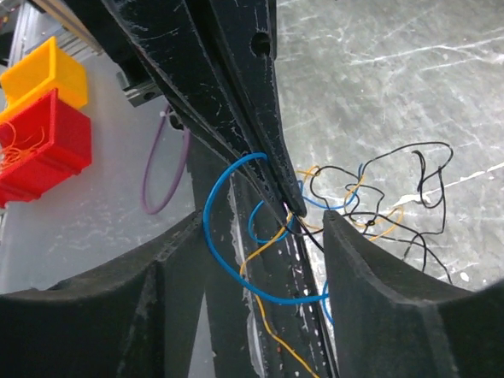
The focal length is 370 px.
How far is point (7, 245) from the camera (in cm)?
59.7
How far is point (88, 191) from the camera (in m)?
0.569
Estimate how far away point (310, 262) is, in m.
0.385
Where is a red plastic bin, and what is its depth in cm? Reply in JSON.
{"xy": [53, 125], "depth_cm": 54.6}
